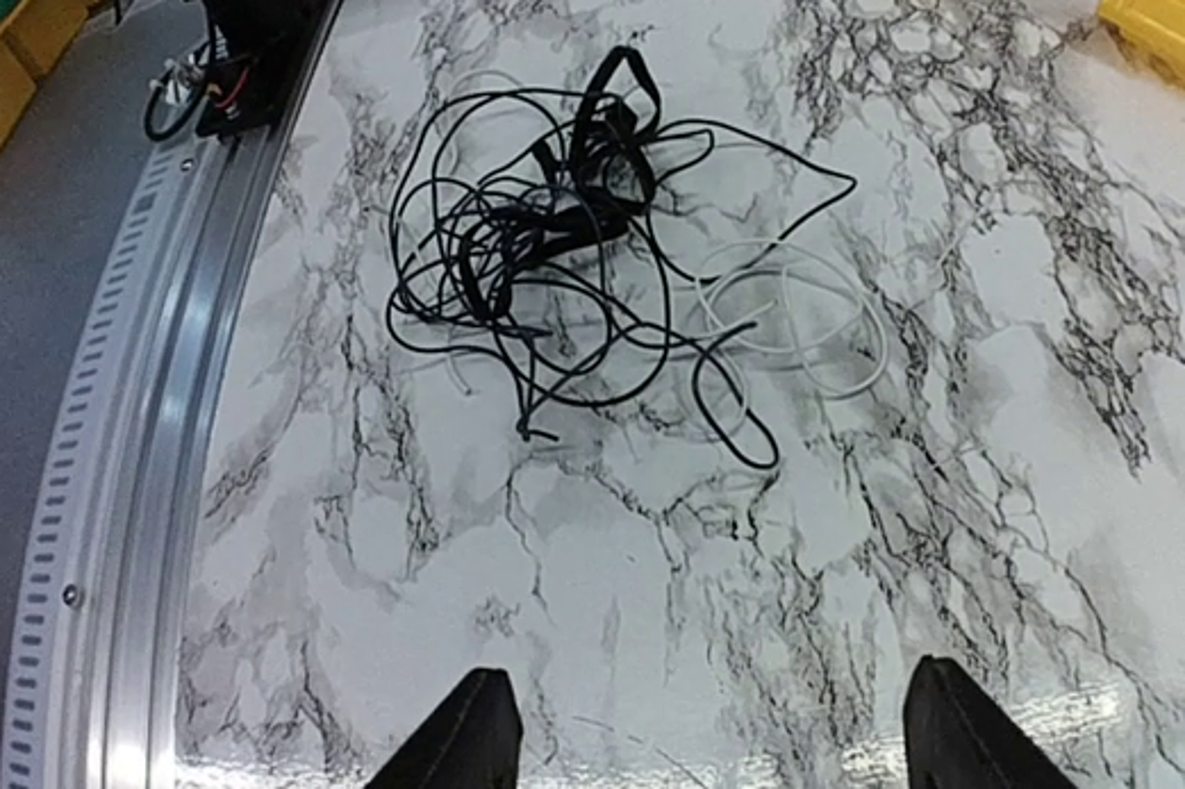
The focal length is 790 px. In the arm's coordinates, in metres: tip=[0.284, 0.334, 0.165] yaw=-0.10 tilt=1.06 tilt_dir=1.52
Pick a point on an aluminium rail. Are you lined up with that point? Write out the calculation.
Aluminium rail: pixel (135, 408)
Spot straight below the gripper: (756, 755)
Offset right in the picture ≈ -0.307 m
Offset up in the picture ≈ 0.138 m
Picture right, in the arm's axes = (cos(yaw), sin(yaw)) = (cos(-0.10), sin(-0.10)) = (0.995, -0.100)
Picture up, in the arm's axes = (-sin(yaw), cos(yaw)) = (0.100, 0.995)
Move = offset right × picture right + offset up × picture up = -0.307 × (0.995, -0.100) + 0.138 × (0.100, 0.995) = (-0.292, 0.168) m
Goal = tip + move = (0.284, 0.334) + (-0.292, 0.168) = (-0.008, 0.502) m
Distance to move = √((-0.292)² + 0.168²) = 0.337 m
Lined up (within 0.02 m)? 0.337 ≥ 0.02, so no
